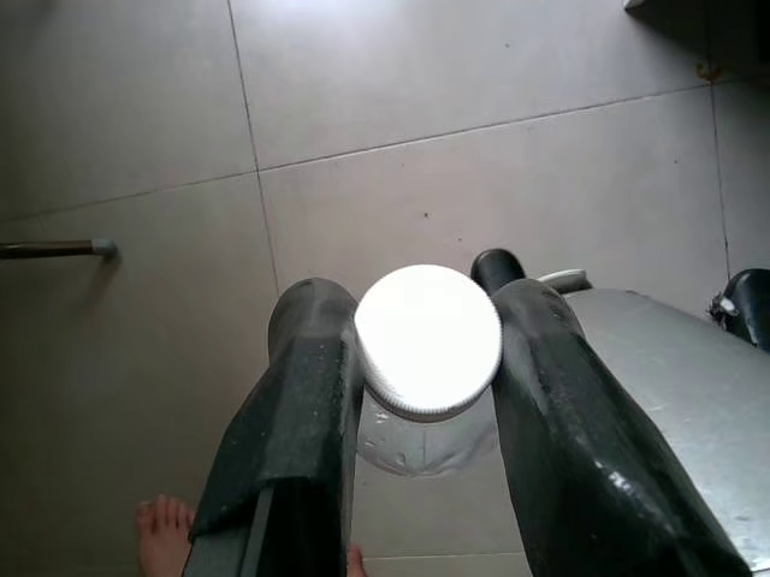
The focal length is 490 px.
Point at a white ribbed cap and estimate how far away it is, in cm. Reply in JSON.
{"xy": [426, 321], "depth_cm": 8.8}
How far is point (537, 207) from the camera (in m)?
0.63
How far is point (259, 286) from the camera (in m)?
0.70
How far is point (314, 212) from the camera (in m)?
0.67
